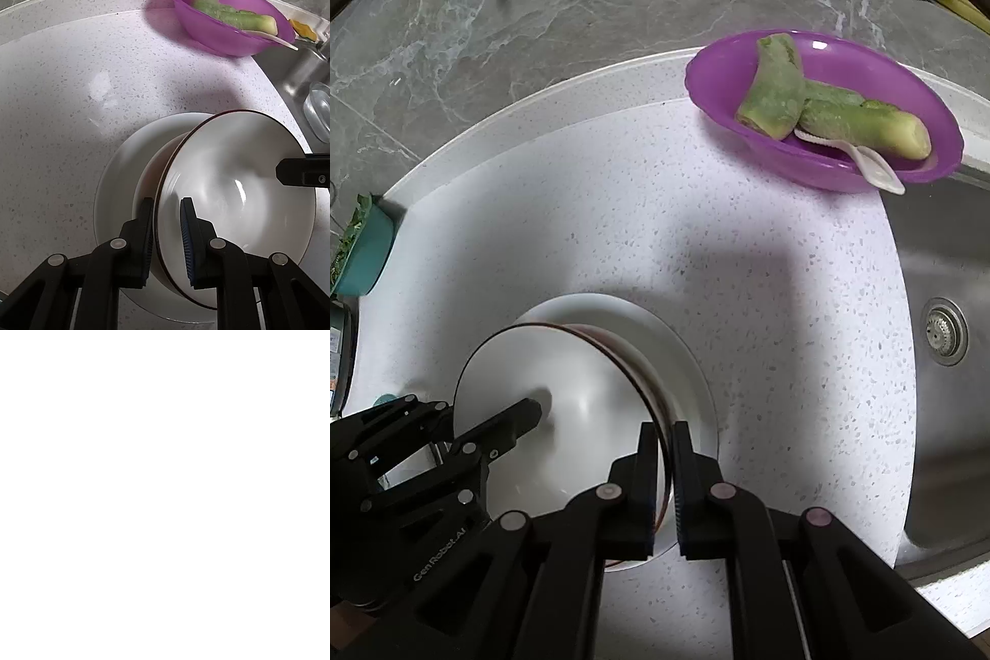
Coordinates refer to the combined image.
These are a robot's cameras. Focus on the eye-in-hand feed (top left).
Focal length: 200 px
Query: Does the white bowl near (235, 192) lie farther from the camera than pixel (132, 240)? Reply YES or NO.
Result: YES
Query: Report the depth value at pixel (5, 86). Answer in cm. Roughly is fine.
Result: About 19 cm.
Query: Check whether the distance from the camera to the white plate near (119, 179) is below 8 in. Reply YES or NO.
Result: YES
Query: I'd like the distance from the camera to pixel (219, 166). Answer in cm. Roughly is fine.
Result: Around 14 cm.
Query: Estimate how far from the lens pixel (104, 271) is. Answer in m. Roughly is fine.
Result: Roughly 0.06 m from the viewpoint.
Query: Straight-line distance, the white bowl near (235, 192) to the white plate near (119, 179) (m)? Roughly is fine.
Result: Approximately 0.09 m.
